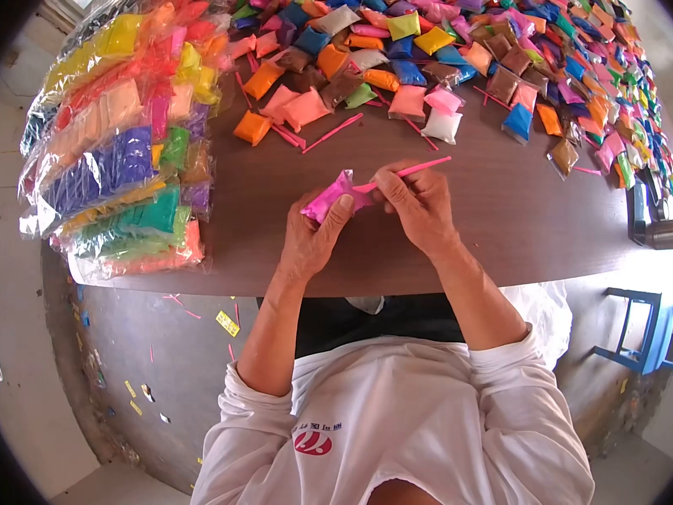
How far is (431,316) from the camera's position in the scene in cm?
45.9

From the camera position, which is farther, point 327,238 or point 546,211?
point 546,211

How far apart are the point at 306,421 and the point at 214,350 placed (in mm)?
992

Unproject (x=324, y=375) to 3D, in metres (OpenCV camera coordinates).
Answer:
(-0.020, 0.189, 0.367)

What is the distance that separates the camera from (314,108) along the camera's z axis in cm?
33.2

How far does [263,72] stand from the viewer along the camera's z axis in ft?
1.110

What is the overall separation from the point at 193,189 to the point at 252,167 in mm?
99

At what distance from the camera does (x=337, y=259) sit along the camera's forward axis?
0.350 meters

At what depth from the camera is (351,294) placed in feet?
1.132

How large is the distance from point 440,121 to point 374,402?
37.4cm

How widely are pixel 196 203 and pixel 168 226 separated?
0.083 meters

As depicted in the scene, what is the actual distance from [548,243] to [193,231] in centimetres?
56.2

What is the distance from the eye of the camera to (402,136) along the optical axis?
33.6 centimetres

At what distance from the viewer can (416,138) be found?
0.333 metres

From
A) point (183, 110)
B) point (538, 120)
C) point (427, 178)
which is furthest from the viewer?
point (538, 120)

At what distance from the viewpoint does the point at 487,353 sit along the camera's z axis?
11.26 inches

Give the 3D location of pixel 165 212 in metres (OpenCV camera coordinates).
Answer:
(-0.215, -0.048, 0.269)

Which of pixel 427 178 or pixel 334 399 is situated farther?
pixel 334 399

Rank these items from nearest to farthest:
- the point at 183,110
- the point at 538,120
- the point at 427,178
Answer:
the point at 427,178
the point at 183,110
the point at 538,120

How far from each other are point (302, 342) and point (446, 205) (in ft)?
1.136

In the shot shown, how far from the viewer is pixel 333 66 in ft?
1.066

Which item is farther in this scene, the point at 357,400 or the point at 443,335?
the point at 443,335

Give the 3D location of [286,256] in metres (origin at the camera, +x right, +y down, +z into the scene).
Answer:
(-0.059, 0.005, 0.302)
